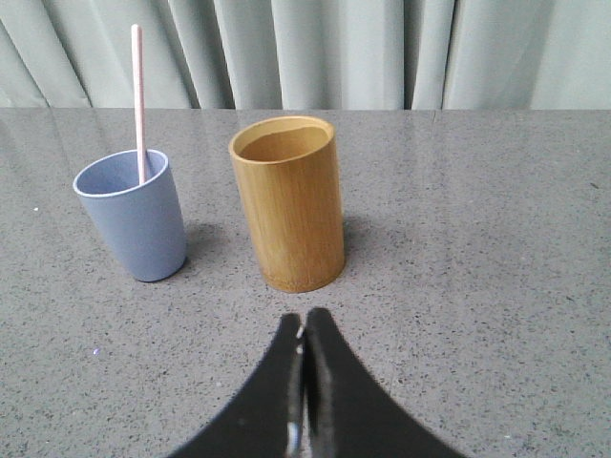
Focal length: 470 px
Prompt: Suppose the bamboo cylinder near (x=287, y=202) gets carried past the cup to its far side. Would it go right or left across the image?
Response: left

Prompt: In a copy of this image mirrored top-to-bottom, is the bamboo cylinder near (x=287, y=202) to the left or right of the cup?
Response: right

